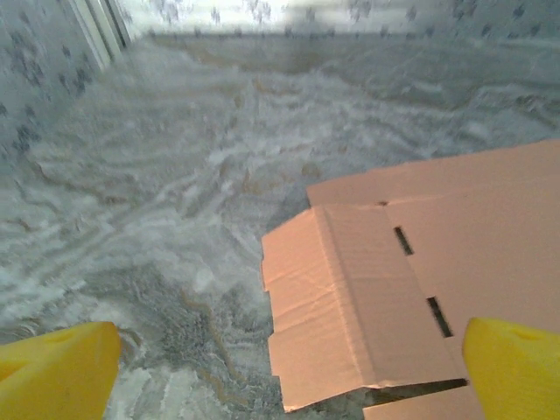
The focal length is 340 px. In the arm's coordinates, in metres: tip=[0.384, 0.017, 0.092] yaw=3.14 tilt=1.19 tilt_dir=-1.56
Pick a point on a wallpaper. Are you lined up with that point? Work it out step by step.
Wallpaper: at (47, 65)
Where the gripper would land, going straight down: (294, 405)
Offset right in the picture ≈ -0.255 m
Offset up in the picture ≈ 0.318 m
Picture right, in the arm's axes = (cos(yaw), sin(yaw)) = (cos(3.14), sin(3.14)) = (-1.000, 0.002)
Picture up, in the arm's axes = (-sin(yaw), cos(yaw)) = (-0.002, -1.000)
Move = offset right * picture right + offset up * picture up = -0.255 * (-1.000, 0.002) + 0.318 * (-0.002, -1.000) = (0.254, -0.319) m
Target = tip + move = (0.384, 0.017) + (0.254, -0.319) = (0.638, -0.302) m
Distance to move = sqrt(0.254^2 + (-0.319)^2) = 0.408 m
Lined up (within 0.02 m)? 0.408 >= 0.02, so no
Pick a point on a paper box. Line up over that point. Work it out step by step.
Paper box: at (403, 251)
Where the gripper would land, going straight down: (294, 405)
Offset right in the picture ≈ 0.061 m
Offset up in the picture ≈ 0.073 m
Picture right, in the arm's axes = (cos(yaw), sin(yaw)) = (cos(3.14), sin(3.14)) = (-1.000, 0.002)
Picture up, in the arm's axes = (-sin(yaw), cos(yaw)) = (-0.002, -1.000)
Move = offset right * picture right + offset up * picture up = 0.061 * (-1.000, 0.002) + 0.073 * (-0.002, -1.000) = (-0.061, -0.073) m
Target = tip + move = (0.384, 0.017) + (-0.061, -0.073) = (0.323, -0.056) m
Distance to move = sqrt((-0.061)^2 + (-0.073)^2) = 0.095 m
Lined up already (within 0.02 m)? 0.095 >= 0.02, so no
